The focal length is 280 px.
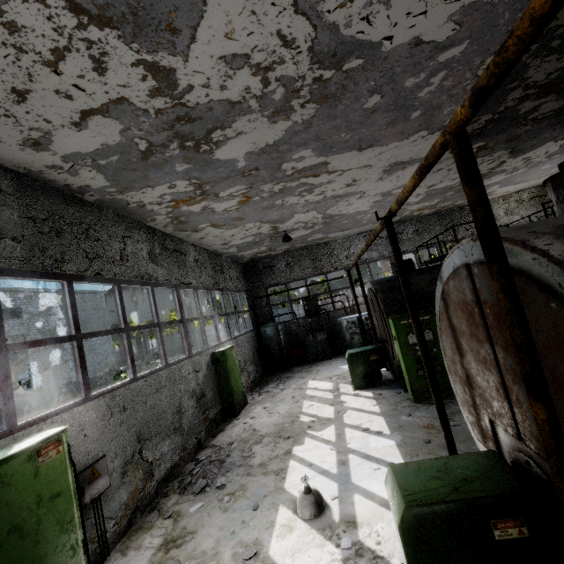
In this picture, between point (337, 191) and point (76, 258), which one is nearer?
point (76, 258)

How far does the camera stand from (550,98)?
682 centimetres

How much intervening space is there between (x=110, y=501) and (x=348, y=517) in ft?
14.1

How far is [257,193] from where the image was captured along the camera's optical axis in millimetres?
8258

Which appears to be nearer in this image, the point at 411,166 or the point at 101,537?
the point at 101,537

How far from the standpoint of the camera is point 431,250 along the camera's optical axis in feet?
143

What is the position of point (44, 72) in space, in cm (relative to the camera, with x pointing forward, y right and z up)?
(343, -289, 255)

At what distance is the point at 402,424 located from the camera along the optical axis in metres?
7.02

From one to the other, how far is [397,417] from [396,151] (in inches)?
281

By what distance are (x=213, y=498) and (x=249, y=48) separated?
26.0 feet

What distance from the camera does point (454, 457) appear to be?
3.29m

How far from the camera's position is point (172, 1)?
301cm

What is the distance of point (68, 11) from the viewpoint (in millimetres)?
2887

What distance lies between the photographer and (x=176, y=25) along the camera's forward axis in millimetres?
3260

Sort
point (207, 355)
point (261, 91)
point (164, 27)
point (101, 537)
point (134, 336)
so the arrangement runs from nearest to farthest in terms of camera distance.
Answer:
point (164, 27)
point (261, 91)
point (101, 537)
point (207, 355)
point (134, 336)

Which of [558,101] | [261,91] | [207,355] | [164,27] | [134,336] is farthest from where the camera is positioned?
[134,336]

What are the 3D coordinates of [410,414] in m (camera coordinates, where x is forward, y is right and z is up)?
(7.37, 3.35, -3.46)

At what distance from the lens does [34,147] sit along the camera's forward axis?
456 centimetres

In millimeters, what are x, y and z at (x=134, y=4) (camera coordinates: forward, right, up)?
(2961, -1550, 2910)

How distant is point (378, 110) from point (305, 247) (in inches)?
476

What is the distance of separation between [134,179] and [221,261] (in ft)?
27.6

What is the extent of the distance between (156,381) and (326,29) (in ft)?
25.8

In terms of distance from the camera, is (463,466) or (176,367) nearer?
(463,466)
